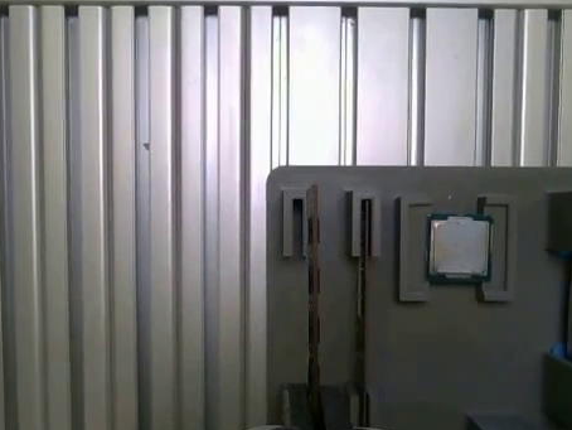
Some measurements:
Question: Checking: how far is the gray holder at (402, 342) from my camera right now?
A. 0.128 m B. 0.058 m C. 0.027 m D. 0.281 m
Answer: D

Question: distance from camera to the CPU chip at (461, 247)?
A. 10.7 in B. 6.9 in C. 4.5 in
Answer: A

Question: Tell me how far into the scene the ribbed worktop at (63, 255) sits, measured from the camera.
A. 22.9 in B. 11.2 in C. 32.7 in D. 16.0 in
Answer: B

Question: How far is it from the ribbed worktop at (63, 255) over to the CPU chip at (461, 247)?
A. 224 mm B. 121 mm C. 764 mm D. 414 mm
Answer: A

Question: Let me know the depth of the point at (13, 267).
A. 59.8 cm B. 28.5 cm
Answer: B

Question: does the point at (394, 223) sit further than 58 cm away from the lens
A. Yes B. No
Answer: B

